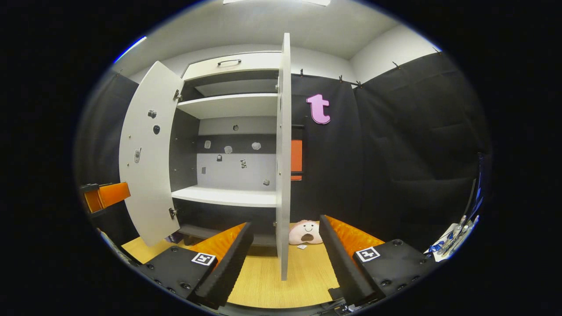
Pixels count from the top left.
pixel (190, 218) depth (from camera):
59.5 cm
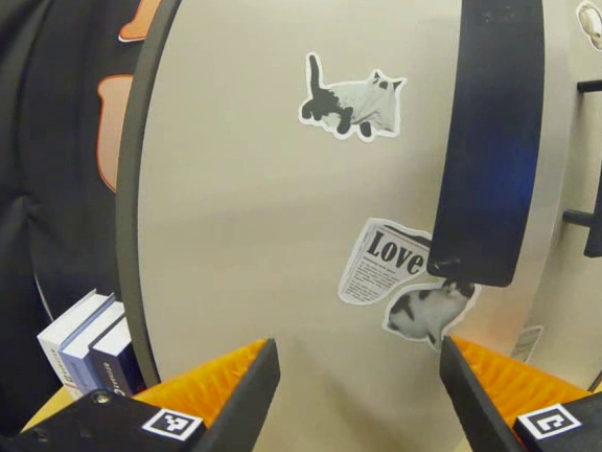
pixel (119, 16) depth (from camera):
56.9 cm
